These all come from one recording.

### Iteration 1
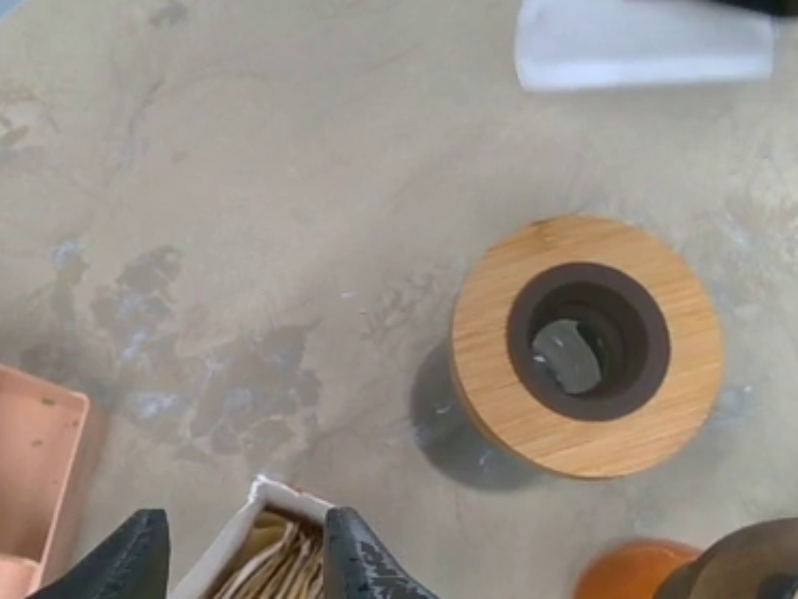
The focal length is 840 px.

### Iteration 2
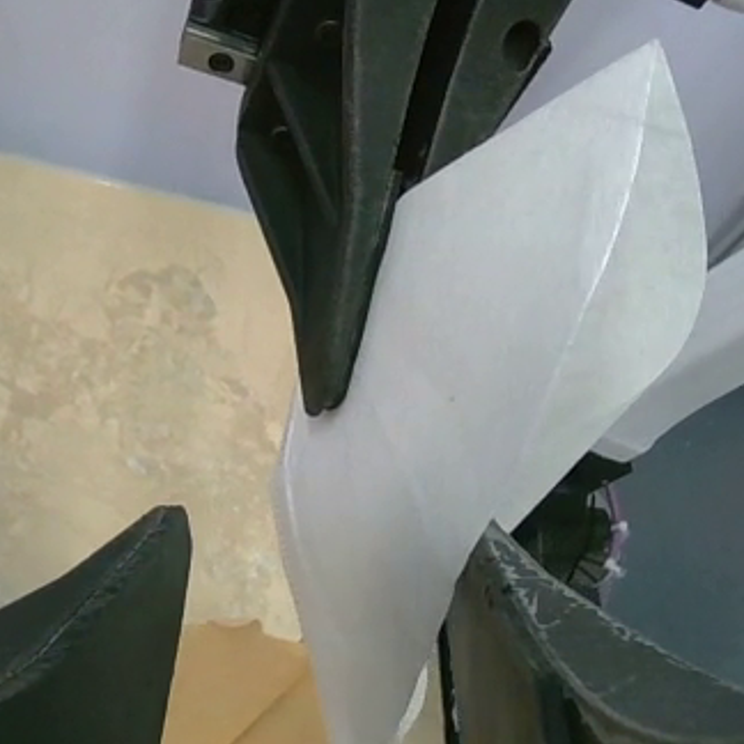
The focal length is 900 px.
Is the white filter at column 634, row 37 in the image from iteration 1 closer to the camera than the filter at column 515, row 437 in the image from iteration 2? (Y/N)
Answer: N

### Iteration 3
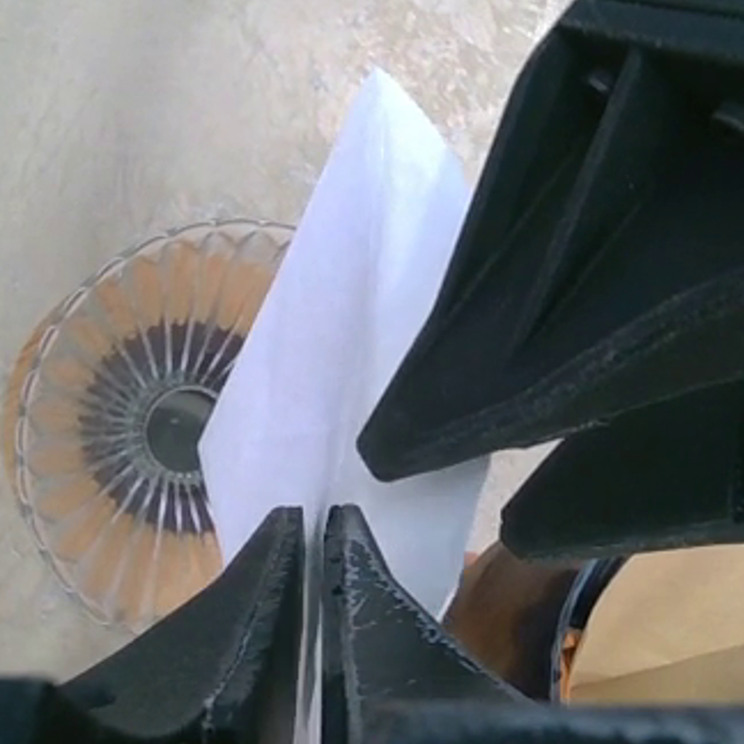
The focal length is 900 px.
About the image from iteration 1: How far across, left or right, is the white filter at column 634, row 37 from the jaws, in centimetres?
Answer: right 16.8cm

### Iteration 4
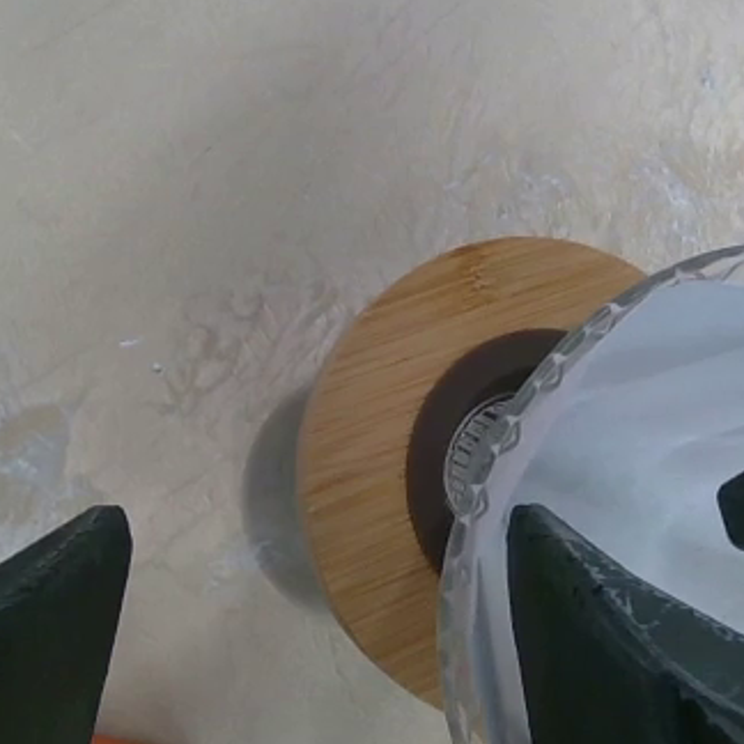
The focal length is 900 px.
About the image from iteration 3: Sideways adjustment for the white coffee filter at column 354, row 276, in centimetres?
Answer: right 0.7cm

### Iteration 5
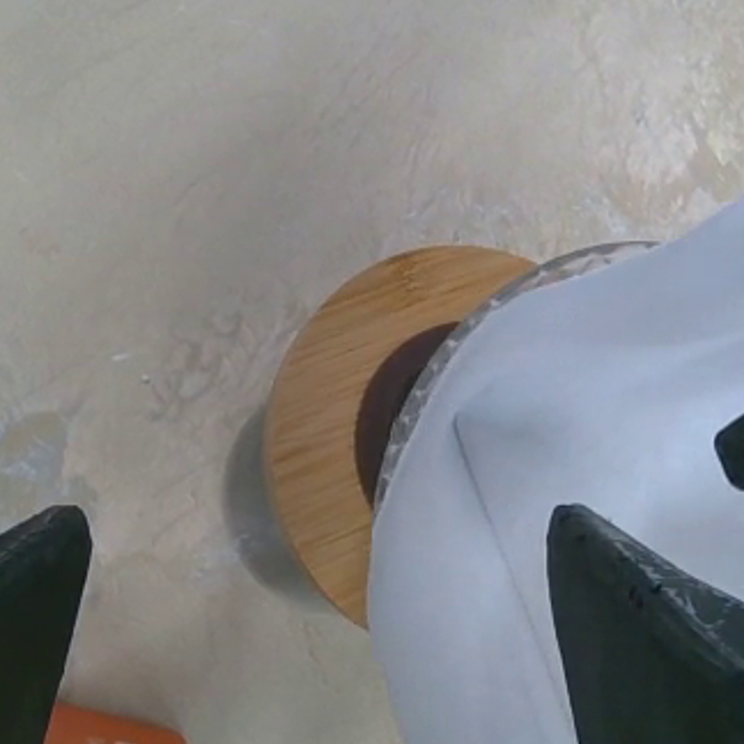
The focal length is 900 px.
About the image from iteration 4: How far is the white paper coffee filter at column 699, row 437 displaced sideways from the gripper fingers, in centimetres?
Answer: right 7.1cm
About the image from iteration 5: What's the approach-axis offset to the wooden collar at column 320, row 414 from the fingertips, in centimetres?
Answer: ~5.1cm
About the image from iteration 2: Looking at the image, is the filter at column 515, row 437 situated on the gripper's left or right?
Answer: right
